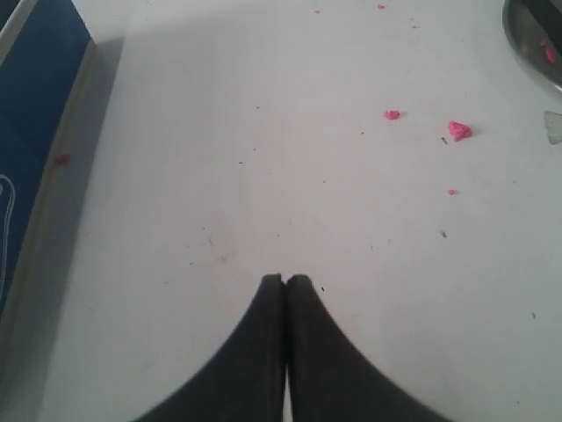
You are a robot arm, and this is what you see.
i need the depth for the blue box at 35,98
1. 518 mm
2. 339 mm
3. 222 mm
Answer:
2
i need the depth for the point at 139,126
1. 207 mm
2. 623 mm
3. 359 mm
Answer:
3
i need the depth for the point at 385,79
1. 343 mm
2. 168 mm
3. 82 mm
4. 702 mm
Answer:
1
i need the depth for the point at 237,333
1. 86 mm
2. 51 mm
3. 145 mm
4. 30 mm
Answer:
1
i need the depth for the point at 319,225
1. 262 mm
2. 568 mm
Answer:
1
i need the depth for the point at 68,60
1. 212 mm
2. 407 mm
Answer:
2
